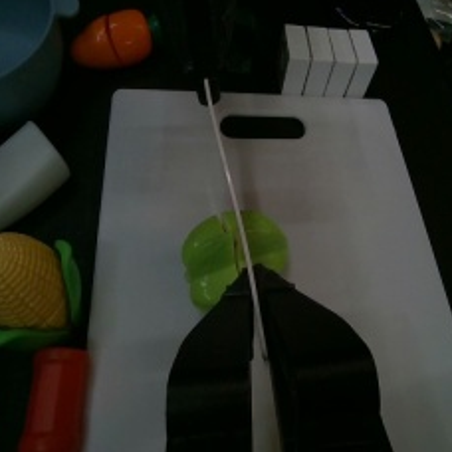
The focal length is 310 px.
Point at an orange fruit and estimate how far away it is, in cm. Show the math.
Pixel: (115, 40)
Edges: (71, 51), (150, 32)
Apparent span = √((150 − 71)² + (51 − 32)²) = 81 px
Physical span ≈ 7.1 cm
Distance = focal length × physical span / apparent span = 310 × 7.1 / 81 = 27.2 cm
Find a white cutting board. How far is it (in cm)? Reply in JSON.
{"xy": [375, 278], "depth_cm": 25.7}
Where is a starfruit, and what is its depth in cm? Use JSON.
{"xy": [211, 262], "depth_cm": 20.4}
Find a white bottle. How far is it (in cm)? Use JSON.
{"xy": [22, 171], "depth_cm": 21.8}
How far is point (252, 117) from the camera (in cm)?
30.0
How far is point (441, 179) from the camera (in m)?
0.31
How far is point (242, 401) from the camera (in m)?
0.07
